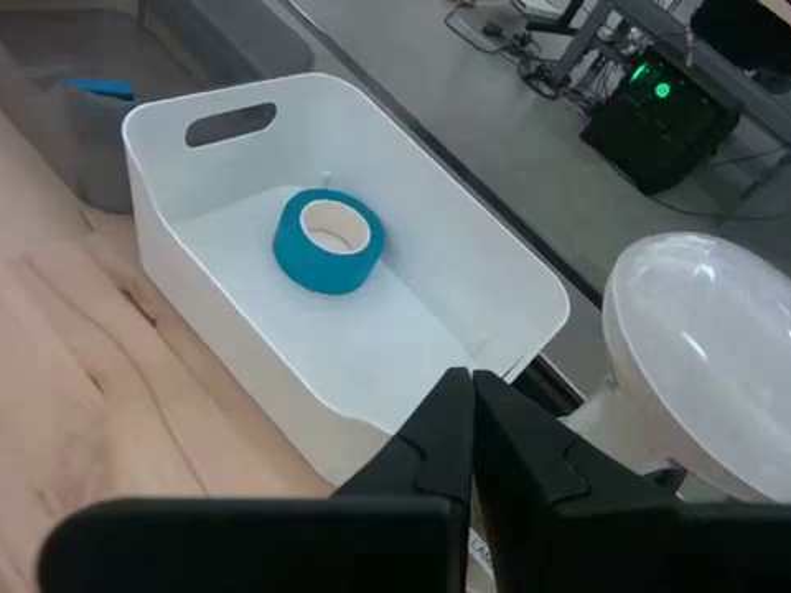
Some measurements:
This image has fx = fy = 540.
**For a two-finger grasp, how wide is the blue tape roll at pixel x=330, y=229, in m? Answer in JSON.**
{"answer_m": 0.059}

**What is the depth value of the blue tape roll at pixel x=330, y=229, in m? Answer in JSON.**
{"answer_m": 0.317}

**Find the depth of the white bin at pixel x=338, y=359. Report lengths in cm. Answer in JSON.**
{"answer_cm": 29.4}

